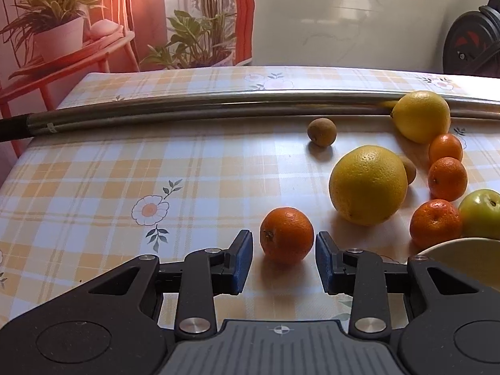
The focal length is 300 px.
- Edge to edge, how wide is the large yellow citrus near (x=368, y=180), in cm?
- 5.8 cm or so.
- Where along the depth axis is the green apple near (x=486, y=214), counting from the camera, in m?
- Estimated at 0.177 m.
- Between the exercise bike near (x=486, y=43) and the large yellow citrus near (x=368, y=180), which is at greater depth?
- The exercise bike is the more distant one.
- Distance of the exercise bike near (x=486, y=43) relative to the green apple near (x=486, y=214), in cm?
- I get 121.2 cm.
